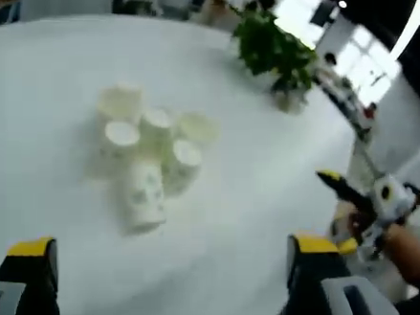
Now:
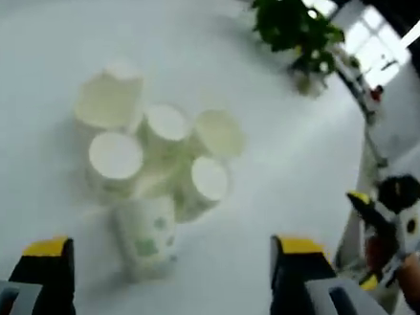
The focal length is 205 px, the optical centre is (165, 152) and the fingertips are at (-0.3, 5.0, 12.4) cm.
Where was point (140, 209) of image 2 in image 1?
[135, 169]
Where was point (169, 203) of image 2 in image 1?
[157, 169]
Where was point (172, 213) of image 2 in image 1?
[159, 176]
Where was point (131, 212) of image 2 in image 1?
[130, 172]
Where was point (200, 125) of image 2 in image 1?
[182, 121]
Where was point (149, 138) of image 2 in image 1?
[145, 127]
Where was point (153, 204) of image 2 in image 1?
[146, 167]
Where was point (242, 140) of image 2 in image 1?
[216, 132]
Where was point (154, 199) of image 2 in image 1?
[146, 164]
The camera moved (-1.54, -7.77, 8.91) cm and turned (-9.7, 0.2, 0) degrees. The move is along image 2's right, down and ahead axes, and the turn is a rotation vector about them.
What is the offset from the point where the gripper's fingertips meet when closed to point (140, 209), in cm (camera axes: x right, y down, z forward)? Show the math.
Same point in image 1: (135, 169)
Lens distortion: small
With the camera's turn undone = (135, 169) rotated by (9.7, -0.2, 0) degrees = (134, 134)
Shift in y = 134 - 209 = -75 px
Pixels from centre = 134 - 152 = -18 px
Depth = (focal length * move down - pixels from centre * move ahead) / shift = (205 * (-7.77) - (-18) * 8.91) / (-75) = (-1592.85 - (-160.38)) / (-75) = -1432.47 / (-75) = 19.1 cm
Right of the camera = (x - centre x) * depth / focal length = (140 - 165) * 19.1 / 205 = -2.3 cm
Down from the camera = (y - centre y) * depth / focal length = (209 - 152) * 19.1 / 205 = 5.3 cm
Offset = (right, down, depth) - fingertips = (-2.3, 5.3, 19.1) - (-0.3, 5.0, 12.4) = (-2.0, 0.3, 6.7) cm
Is that point where the fingertips would close? no
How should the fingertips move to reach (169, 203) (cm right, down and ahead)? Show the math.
Same point in image 1: (157, 169)
Lens distortion: small
With the camera's turn undone = (157, 169) rotated by (9.7, -0.2, 0) degrees = (156, 134)
Shift in y = 134 - 203 = -69 px
Pixels from centre = 134 - 152 = -18 px
Depth = (focal length * move down - pixels from centre * move ahead) / shift = (205 * (-7.77) - (-18) * 8.91) / (-69) = (-1592.85 - (-160.38)) / (-69) = -1432.47 / (-69) = 20.8 cm
Right of the camera = (x - centre x) * depth / focal length = (169 - 165) * 20.8 / 205 = 0.4 cm
Down from the camera = (y - centre y) * depth / focal length = (203 - 152) * 20.8 / 205 = 5.2 cm
Offset = (right, down, depth) - fingertips = (0.4, 5.2, 20.8) - (-0.3, 5.0, 12.4) = (0.7, 0.2, 8.4) cm
Is that point where the fingertips would close? no
